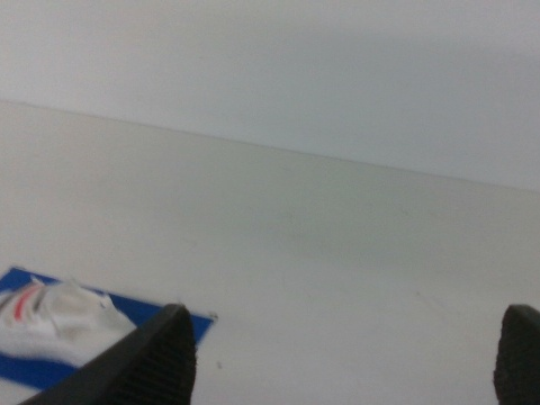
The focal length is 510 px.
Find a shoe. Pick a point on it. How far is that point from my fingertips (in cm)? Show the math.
Where the fingertips would meet: at (345, 342), depth ≈ 11.9 cm
Shoe: at (55, 322), depth ≈ 36.2 cm
Ahead = object depth - fingertip depth = 36.2 - 11.9 = 24.3 cm
Right of the fingertips ≈ -19.1 cm
Down from the fingertips ≈ 5.1 cm
Distance = √(ahead² + right² + down²) = √(24.3² + (-19.1)² + 5.1²) = 31.3 cm
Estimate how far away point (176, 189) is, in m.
0.616
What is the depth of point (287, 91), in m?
0.646
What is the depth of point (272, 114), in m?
0.667
